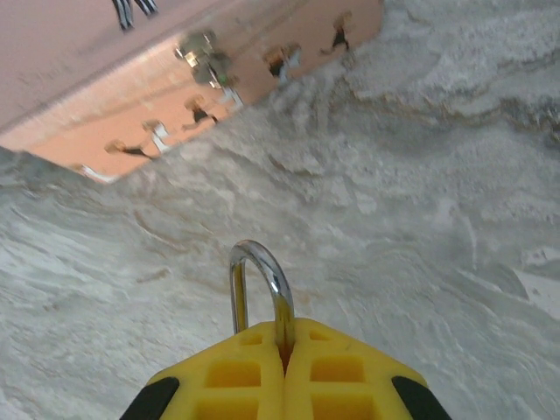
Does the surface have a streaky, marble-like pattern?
Yes, the surface has a streaky, marble-like pattern.
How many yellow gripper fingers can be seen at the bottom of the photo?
There are two yellow gripper fingers.
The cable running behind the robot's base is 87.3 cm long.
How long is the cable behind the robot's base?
The cable behind the robot's base is 87.3 cm long.
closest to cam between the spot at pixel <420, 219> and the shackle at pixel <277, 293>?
The shackle.
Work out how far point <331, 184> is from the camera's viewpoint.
0.221 m.
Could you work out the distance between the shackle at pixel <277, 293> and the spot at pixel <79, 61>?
0.169 m.
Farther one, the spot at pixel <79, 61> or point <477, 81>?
Point <477, 81>.
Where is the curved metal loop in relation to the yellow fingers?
Held between them
